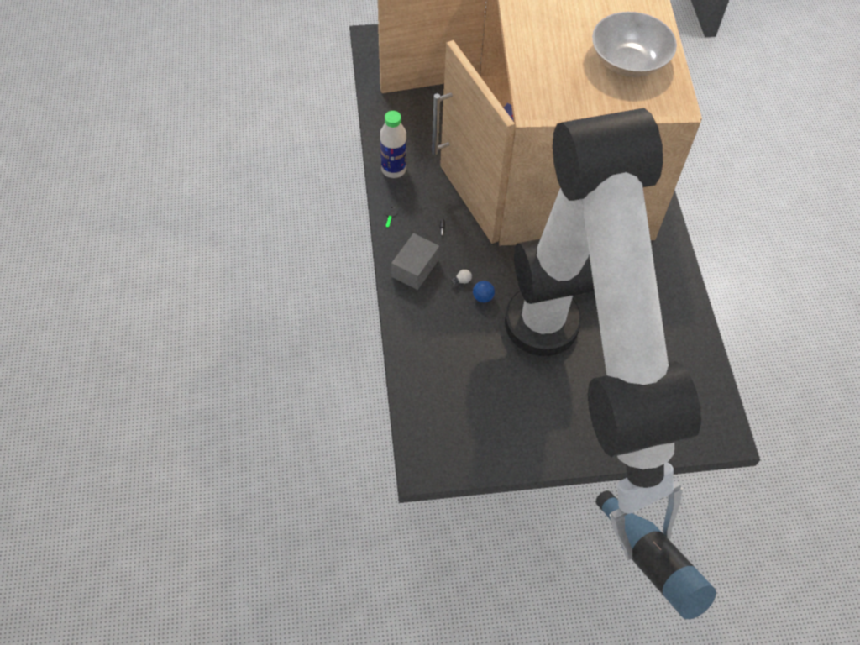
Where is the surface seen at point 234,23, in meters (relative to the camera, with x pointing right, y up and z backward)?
(-0.638, 0.978, -3.061)

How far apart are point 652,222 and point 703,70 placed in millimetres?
1451

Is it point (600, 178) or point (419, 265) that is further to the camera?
point (419, 265)

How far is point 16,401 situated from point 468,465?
1354 mm

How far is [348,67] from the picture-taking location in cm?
296.9

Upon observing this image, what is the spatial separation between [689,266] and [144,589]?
1385 millimetres

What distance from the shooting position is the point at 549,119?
152.6 centimetres

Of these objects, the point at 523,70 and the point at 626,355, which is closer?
the point at 626,355

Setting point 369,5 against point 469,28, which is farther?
point 369,5

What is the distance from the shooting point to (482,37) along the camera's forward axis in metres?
1.923

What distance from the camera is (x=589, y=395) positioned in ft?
4.081

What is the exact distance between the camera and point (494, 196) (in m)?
1.690

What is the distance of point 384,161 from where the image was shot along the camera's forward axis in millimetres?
1848

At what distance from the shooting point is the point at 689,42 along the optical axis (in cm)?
306.0

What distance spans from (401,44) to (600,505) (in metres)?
1.003

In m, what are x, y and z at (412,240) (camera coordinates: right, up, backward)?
(-0.032, 0.152, -1.744)

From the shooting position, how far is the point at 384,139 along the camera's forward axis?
1792 millimetres
